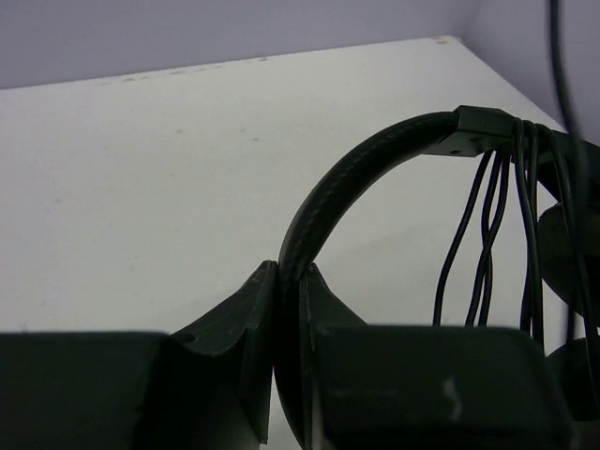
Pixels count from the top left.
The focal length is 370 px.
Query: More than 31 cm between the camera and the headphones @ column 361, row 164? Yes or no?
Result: No.
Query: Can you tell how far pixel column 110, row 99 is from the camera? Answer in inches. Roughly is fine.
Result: 21 in.
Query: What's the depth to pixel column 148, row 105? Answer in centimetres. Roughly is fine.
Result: 54 cm.
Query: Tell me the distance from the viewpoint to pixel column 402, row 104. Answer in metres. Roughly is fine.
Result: 0.62 m.
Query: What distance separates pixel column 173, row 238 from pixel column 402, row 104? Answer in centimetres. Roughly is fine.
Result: 44 cm.
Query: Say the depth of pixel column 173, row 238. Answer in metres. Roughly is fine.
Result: 0.41 m.
